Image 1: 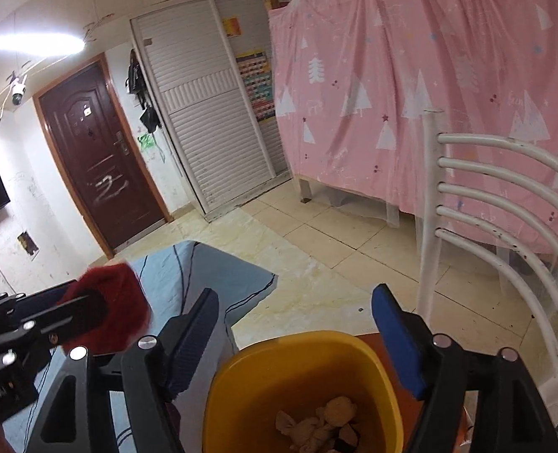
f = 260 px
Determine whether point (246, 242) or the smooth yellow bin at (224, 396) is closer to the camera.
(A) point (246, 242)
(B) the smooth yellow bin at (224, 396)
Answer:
B
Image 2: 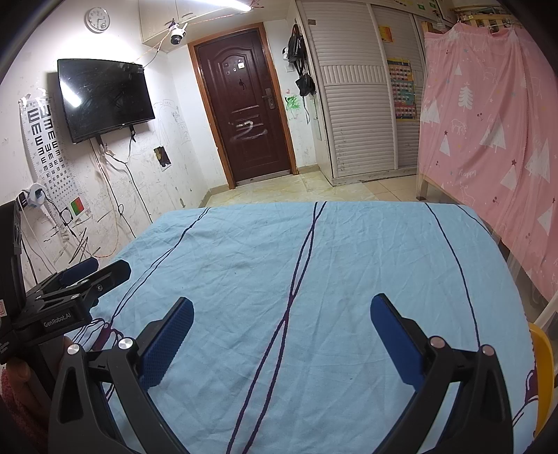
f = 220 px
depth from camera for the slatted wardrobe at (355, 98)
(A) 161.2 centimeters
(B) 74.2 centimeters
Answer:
A
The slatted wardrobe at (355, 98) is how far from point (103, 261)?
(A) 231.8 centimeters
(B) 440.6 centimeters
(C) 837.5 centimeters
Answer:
A
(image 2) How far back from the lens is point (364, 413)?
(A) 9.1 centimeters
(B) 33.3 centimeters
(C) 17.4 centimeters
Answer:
A
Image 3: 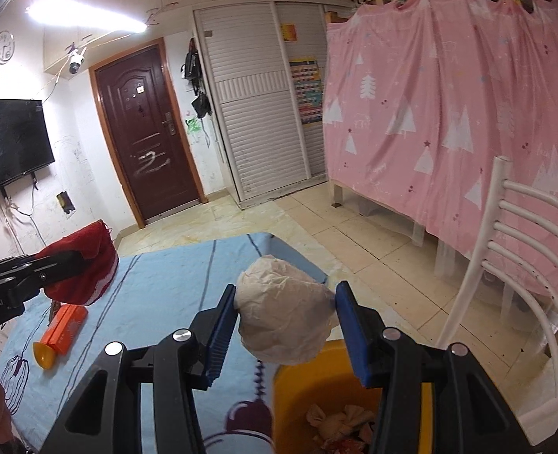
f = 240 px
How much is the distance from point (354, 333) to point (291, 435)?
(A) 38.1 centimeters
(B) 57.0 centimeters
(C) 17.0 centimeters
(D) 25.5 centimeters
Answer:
A
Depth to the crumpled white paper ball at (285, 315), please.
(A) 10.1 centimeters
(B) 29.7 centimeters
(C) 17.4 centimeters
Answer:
A
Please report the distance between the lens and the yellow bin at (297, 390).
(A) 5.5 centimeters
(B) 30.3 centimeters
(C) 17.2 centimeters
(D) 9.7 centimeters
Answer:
B
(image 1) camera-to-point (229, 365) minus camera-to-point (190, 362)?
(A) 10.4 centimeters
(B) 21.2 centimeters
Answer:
B
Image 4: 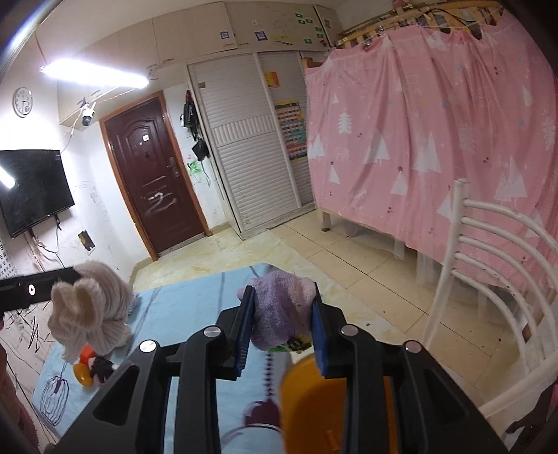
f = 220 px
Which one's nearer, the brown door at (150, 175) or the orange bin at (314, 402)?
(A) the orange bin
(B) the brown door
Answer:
A
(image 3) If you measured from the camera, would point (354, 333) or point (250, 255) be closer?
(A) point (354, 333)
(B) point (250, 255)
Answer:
A
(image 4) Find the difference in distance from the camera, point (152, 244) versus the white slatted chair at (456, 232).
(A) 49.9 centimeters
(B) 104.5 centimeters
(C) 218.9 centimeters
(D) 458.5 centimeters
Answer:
C
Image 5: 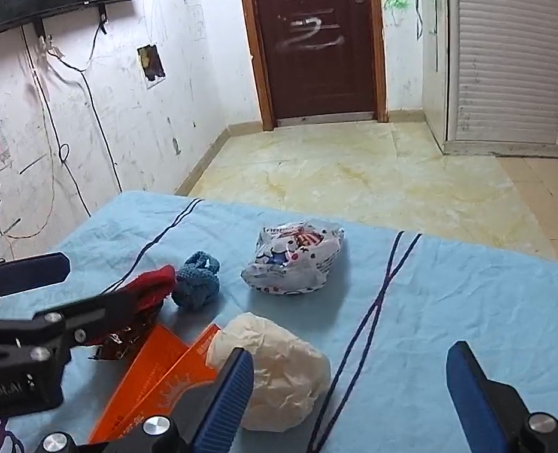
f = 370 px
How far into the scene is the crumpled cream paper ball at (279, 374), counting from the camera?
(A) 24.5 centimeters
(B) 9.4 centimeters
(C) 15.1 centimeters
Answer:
C
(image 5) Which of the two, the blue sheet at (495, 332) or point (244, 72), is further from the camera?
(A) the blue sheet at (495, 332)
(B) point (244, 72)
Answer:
B
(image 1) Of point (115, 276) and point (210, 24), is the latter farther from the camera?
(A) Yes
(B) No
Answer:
A
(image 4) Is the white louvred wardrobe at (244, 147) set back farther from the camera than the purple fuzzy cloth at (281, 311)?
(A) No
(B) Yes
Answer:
B
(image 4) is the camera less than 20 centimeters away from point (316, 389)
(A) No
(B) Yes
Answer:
A
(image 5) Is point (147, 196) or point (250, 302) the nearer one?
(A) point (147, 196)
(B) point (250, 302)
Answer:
B
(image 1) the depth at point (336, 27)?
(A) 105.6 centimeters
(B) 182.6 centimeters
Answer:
A
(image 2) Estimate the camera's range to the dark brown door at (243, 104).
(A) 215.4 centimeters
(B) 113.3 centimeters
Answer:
A
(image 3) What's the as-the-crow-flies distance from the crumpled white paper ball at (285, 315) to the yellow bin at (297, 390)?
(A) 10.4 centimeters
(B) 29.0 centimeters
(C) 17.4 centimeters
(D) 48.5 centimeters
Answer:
B
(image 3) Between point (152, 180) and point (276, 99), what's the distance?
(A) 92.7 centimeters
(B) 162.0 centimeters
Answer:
B
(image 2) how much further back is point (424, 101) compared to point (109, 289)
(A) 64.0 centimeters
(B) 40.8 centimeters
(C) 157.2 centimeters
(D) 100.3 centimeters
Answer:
D
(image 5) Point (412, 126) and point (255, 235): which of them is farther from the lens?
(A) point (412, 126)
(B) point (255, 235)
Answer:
A
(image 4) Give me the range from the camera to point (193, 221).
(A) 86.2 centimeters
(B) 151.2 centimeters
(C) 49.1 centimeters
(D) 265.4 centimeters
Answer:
D
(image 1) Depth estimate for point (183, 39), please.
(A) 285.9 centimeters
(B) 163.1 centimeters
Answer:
B
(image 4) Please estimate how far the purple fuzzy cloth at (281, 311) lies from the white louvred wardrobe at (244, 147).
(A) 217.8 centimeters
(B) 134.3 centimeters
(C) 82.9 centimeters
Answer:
A
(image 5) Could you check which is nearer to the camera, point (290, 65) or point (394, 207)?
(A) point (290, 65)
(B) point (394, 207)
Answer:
B
